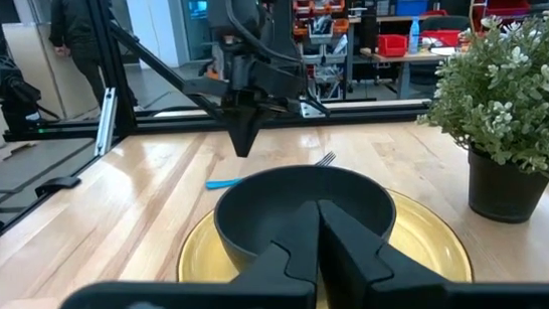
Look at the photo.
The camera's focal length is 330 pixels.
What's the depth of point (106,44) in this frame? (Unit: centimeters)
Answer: 64.3
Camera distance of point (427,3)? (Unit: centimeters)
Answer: 336.0
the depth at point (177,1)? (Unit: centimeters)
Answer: 431.7
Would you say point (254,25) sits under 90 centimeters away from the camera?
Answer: Yep.
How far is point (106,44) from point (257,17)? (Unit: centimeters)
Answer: 40.3
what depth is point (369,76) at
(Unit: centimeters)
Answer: 350.7
